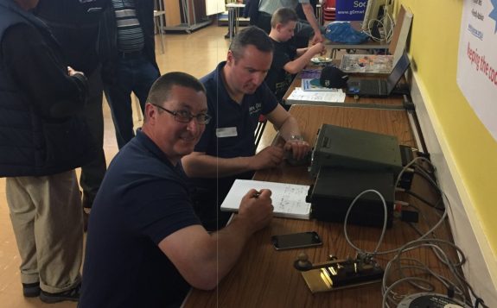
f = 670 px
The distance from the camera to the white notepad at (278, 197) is 7 ft.
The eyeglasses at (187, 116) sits 7 ft from the camera.
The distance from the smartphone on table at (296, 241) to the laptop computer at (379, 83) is 5 ft.
